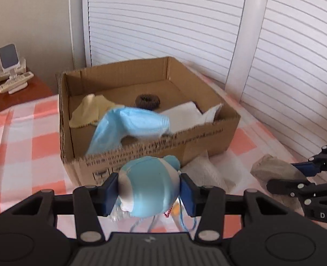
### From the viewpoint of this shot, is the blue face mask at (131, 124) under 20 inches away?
Yes.

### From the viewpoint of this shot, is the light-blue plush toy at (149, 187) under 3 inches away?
No.

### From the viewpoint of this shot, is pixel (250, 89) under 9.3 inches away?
No.

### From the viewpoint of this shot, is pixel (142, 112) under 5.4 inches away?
No.

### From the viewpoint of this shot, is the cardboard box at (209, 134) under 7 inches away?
No.

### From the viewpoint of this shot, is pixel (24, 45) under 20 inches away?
No.

